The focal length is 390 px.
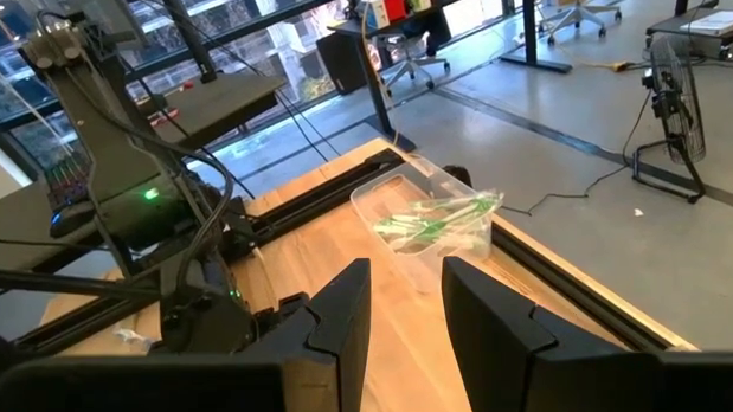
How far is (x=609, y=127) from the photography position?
6.885ft

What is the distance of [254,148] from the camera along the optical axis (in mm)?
3476

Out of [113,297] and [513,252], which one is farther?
[113,297]

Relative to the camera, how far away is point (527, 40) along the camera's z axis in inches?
118.81

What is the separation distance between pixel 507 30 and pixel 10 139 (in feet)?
14.534

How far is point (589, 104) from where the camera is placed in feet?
7.751

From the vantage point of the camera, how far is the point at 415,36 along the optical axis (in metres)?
3.310

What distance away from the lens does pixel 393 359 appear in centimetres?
44.3

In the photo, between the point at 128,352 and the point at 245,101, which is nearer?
the point at 128,352

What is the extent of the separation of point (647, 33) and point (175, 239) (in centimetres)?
349.2

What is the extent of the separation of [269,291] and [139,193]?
1.032 feet

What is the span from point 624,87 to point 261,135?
9.779ft

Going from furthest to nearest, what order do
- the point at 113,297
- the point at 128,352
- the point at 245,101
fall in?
the point at 245,101
the point at 113,297
the point at 128,352

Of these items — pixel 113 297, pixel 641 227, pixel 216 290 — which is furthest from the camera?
pixel 641 227

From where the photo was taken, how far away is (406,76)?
3.678 metres

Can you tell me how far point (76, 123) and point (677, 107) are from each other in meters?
1.886

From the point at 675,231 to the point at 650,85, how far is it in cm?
60.5

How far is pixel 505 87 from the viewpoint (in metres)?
2.942

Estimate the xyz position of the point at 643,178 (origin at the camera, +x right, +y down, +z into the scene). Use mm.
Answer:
(1265, -127, 1696)

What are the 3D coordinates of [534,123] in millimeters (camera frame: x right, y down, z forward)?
(1068, -522, 2388)

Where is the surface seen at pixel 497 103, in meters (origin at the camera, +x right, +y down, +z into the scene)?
(0.959, -0.746, 2.754)

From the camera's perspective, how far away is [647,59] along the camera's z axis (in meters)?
2.552

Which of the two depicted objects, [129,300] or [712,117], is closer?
[129,300]
